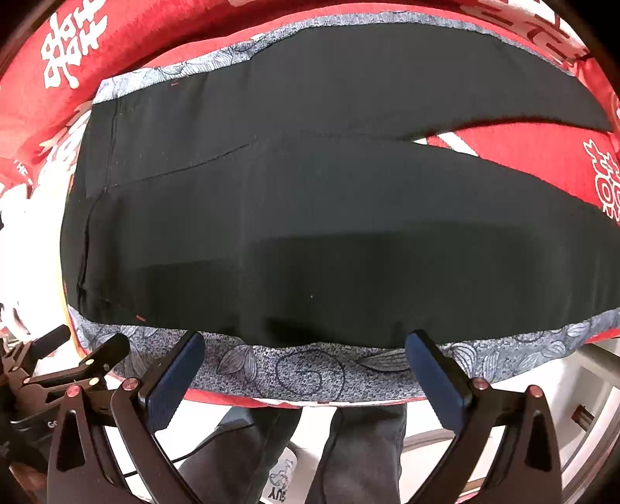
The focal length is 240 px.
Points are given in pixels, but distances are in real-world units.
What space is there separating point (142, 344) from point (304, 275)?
160mm

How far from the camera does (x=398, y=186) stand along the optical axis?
0.131 meters

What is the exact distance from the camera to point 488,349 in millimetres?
121

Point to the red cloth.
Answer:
[543,163]

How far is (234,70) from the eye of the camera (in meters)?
0.174

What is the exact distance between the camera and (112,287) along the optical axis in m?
0.173

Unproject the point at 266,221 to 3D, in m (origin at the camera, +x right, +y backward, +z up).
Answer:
(-0.027, -0.147, 0.025)

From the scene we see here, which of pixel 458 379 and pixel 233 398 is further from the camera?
pixel 233 398

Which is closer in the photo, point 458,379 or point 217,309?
point 458,379

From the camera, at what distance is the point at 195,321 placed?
0.162 meters

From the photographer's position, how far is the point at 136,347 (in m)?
0.166

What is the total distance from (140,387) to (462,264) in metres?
0.172

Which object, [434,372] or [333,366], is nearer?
[434,372]

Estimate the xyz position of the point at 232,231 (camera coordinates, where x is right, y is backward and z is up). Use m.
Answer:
(-0.053, -0.160, 0.021)

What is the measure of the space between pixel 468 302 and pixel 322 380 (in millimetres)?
107

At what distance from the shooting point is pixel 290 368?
0.147 metres

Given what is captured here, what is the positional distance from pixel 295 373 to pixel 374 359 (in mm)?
53

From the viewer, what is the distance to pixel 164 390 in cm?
6.9
